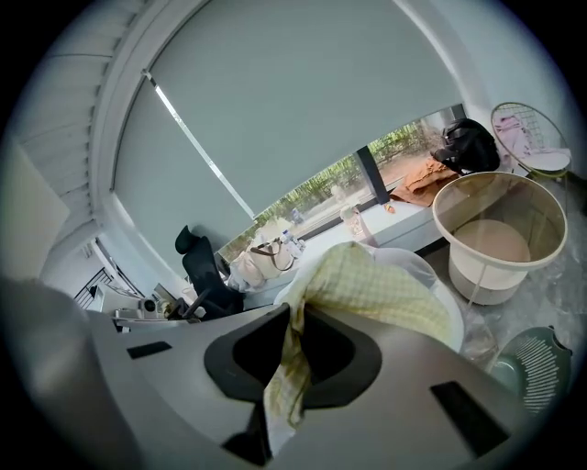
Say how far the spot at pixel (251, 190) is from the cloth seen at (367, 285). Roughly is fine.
About 91 cm.
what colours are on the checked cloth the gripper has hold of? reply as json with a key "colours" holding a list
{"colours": ["yellow", "white"]}
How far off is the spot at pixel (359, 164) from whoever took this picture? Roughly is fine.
77 cm, roughly.
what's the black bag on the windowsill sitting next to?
an orange-brown cloth
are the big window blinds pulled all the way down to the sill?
no, there's a gap at the bottom where you can see greenery outside.
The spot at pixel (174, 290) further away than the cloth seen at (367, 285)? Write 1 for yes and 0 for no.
1
